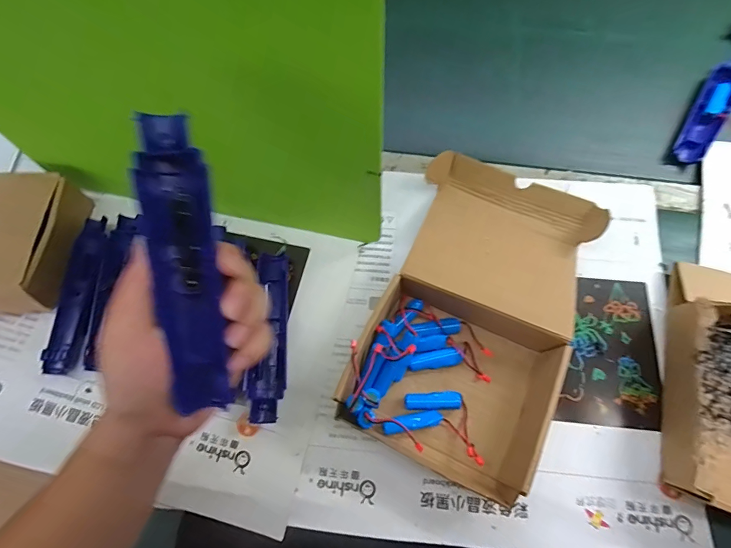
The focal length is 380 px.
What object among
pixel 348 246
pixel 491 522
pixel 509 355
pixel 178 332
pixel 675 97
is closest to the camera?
pixel 178 332

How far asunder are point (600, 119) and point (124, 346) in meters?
0.56

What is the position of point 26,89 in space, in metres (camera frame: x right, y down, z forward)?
(-0.354, -0.193, 0.400)

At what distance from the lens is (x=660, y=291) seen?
39.3 centimetres

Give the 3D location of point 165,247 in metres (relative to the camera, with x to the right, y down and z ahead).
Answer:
(-0.114, -0.015, 0.220)

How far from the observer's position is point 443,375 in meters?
0.38

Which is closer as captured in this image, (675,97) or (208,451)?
(208,451)

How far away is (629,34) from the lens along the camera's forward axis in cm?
50.4

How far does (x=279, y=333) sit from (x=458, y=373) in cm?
18.2

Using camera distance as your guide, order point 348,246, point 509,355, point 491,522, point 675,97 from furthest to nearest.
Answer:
1. point 675,97
2. point 348,246
3. point 509,355
4. point 491,522

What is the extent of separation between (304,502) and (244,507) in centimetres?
5.2

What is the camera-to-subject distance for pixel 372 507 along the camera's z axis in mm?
336

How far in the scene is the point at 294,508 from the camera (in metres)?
0.34

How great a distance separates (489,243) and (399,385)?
6.85 inches

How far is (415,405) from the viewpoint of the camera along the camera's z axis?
0.35 m

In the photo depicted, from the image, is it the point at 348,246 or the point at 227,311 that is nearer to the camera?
the point at 227,311

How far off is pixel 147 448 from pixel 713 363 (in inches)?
19.11

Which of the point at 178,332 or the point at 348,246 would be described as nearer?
the point at 178,332

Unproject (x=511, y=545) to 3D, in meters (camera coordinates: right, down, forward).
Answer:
(0.123, 0.230, 0.324)

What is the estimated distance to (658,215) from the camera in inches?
16.70

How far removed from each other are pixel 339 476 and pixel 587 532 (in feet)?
0.71

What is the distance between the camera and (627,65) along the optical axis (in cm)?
49.2

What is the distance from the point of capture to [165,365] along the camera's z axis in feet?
0.70
